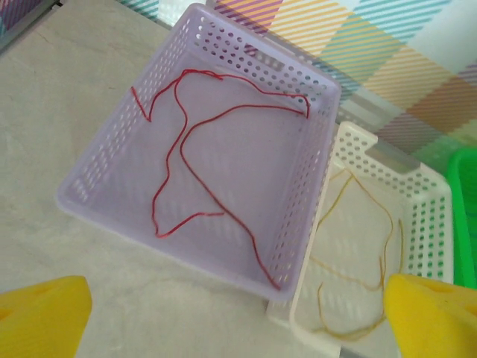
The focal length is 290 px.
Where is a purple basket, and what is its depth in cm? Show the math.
Location: (112, 159)
Opposite edges: (121, 102), (320, 189)
Apparent span = √((320 − 121)² + (189 − 102)²) = 217 px
Physical span ≈ 25.4 cm
Depth = focal length × physical span / apparent span = 290 × 25.4 / 217 = 33.9 cm
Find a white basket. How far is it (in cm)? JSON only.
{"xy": [428, 224], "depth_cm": 44.4}
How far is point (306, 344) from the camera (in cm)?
36.9
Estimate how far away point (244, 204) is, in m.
0.410
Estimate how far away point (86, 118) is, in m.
0.386
